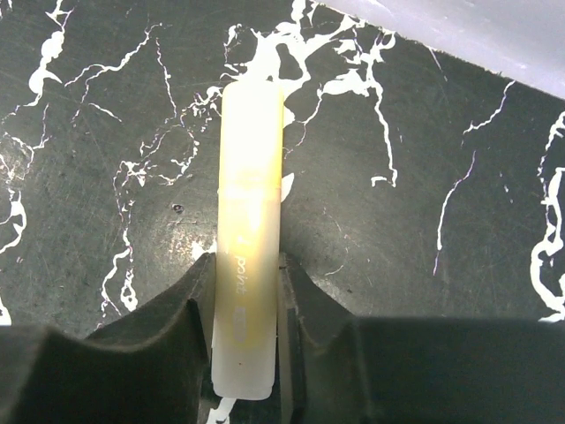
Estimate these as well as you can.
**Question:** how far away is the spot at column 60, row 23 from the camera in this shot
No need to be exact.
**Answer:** Along the camera's viewing axis, the spot at column 60, row 23 is 16cm out.

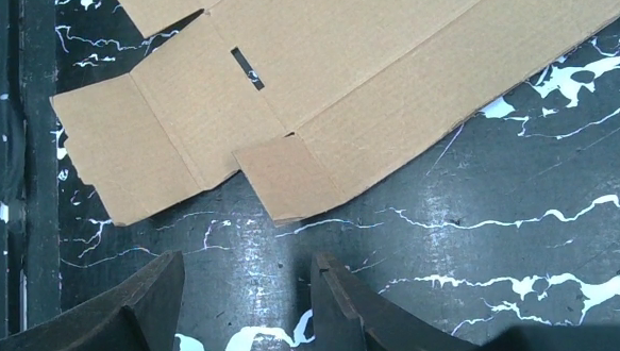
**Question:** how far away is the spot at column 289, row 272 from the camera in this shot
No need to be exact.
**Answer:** Along the camera's viewing axis, the spot at column 289, row 272 is 23cm out.

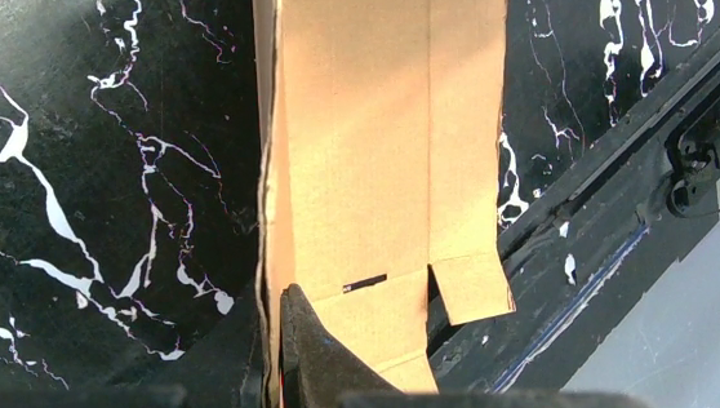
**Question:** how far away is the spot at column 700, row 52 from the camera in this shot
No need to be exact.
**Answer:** Along the camera's viewing axis, the spot at column 700, row 52 is 47cm out.

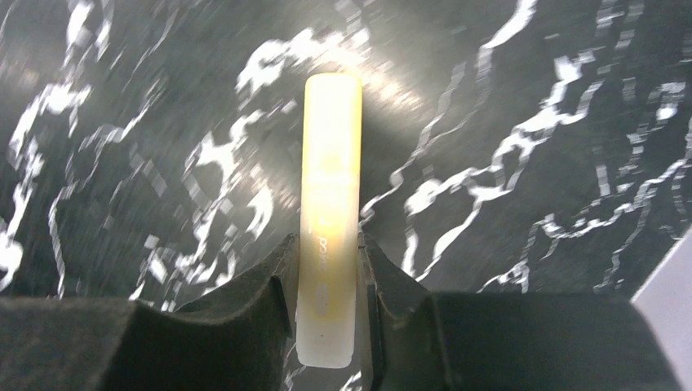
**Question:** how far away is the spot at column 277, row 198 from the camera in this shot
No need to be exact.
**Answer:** Along the camera's viewing axis, the spot at column 277, row 198 is 19cm out.

